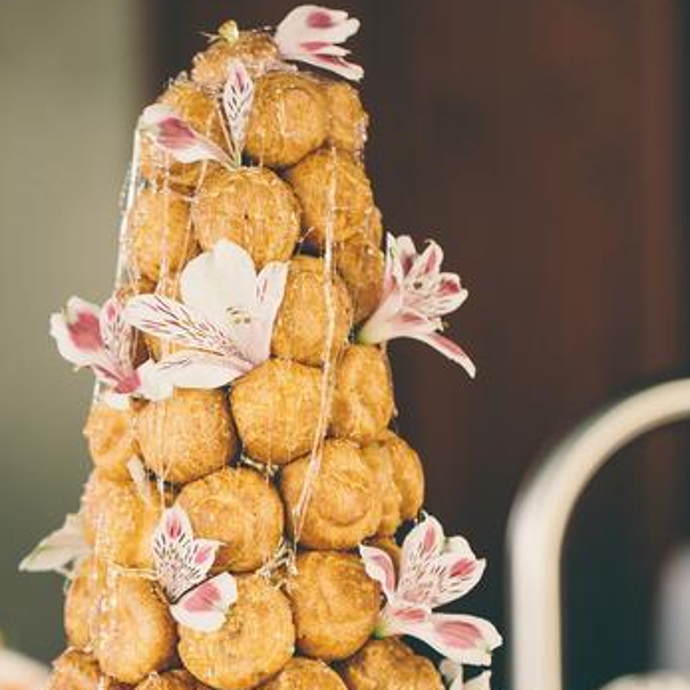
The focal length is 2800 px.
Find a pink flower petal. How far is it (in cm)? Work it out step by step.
Location: (179, 138)
Endpoints: (142, 116), (229, 166)
Apparent size = sqrt((229 - 142)**2 + (166 - 116)**2) = 100 px
Real size ~ 3.6 cm
Depth = focal length * real size / apparent size = 2800 * 3.6 / 100 = 100.8 cm
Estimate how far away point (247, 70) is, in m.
1.01
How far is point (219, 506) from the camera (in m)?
0.99
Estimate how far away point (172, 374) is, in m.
0.99
